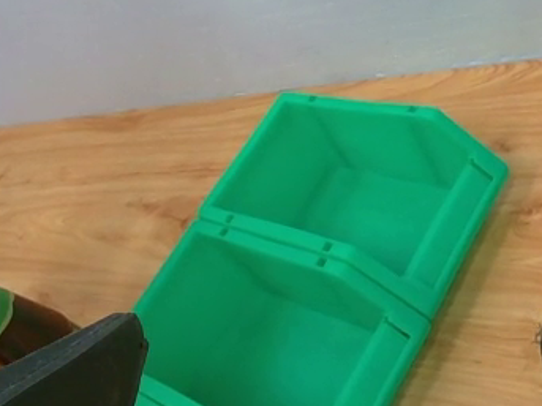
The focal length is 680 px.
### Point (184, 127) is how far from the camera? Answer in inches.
28.3 inches

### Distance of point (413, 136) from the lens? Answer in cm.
46.2 centimetres

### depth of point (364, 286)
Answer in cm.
39.9 centimetres

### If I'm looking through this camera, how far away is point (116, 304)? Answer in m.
0.609 metres

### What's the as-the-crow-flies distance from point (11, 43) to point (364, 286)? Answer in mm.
536 millimetres

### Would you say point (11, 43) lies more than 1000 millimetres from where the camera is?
nope

